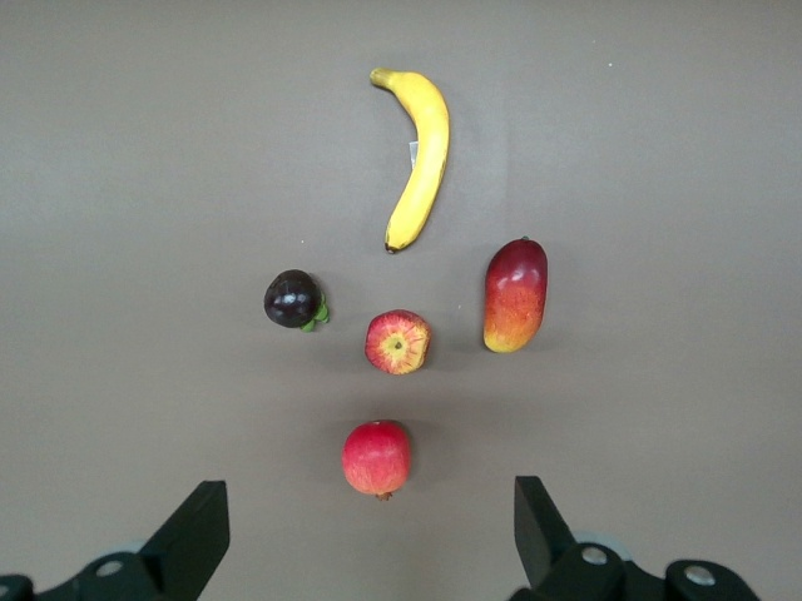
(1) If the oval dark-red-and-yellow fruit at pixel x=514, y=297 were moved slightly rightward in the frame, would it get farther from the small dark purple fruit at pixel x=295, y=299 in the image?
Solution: yes
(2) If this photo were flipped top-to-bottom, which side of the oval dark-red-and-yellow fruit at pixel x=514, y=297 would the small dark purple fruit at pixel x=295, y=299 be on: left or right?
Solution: left
